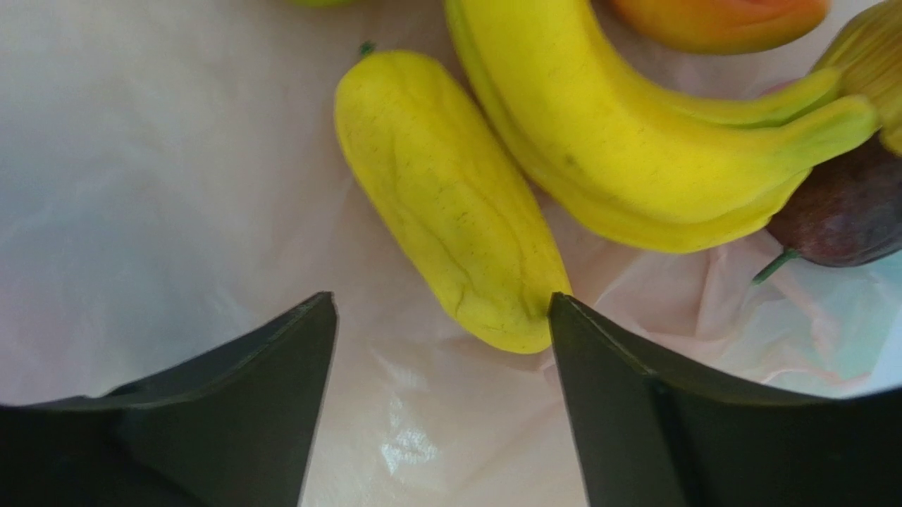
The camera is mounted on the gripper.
If a box is put right beside the long yellow fruit at (455,201) on its right-hand side in the picture, is it horizontally closer to the dark plum at (842,212) than the long yellow fruit at (455,201) is? -> yes
Suppose a coordinate system puts the long yellow fruit at (455,201) at a lower x than the dark plum at (842,212). Toward which image side, right or left, does x increase? -> right
